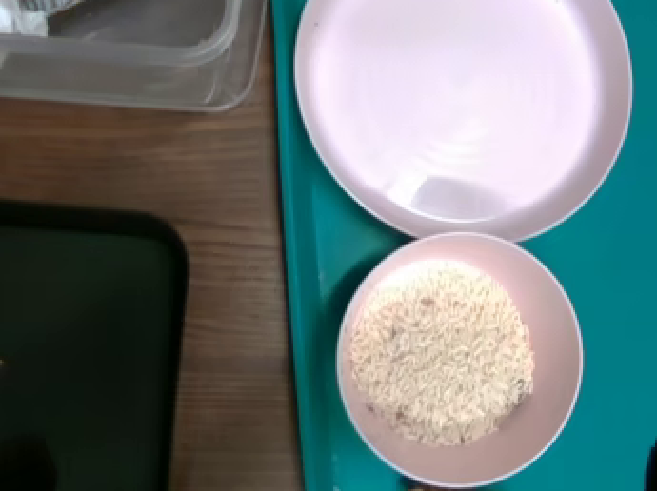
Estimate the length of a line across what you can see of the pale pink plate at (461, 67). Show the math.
Real size ≈ 18.7 cm
Edges: (294, 65), (630, 78)
Size in the image = sqrt((630 - 294)^2 + (78 - 65)^2) = 336 px
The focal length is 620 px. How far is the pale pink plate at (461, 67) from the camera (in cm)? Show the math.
Distance = focal length * real size / size in the image = 620 * 18.7 / 336 = 34.5 cm
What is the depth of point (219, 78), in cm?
31.1
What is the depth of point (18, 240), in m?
0.310
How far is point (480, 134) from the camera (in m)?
0.348
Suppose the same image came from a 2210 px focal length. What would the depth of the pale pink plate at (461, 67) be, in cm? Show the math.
Distance = focal length * real size / size in the image = 2210 * 18.7 / 336 = 123.0 cm
